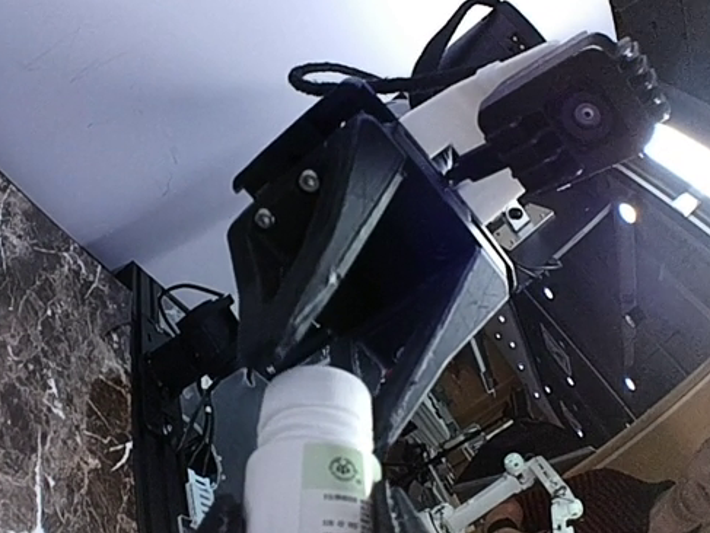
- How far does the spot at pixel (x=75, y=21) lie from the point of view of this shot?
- Approx. 49.7 cm
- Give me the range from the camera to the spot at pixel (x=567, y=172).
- Approx. 14.2 cm
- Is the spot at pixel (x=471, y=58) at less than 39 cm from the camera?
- Yes
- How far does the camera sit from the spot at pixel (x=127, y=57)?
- Approx. 55.2 cm
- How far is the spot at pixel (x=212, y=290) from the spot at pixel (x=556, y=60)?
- Approx. 76.4 cm
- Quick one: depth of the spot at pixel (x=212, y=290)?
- Approx. 82.0 cm
